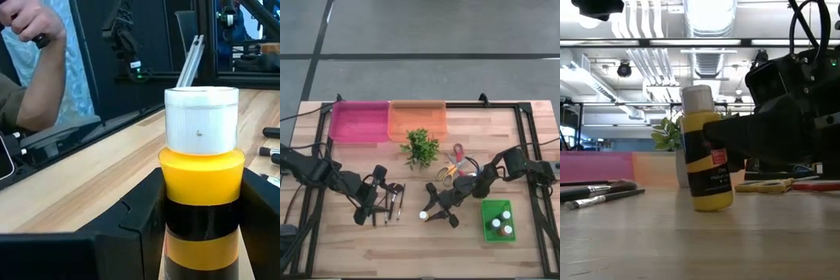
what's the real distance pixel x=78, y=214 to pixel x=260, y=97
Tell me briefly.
Close to 35.8cm.
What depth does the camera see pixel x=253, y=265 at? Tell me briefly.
Approximately 7.9cm.
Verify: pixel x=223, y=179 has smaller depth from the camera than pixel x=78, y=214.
Yes.
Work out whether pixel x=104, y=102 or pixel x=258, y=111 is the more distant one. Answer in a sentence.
Pixel x=104, y=102 is farther.
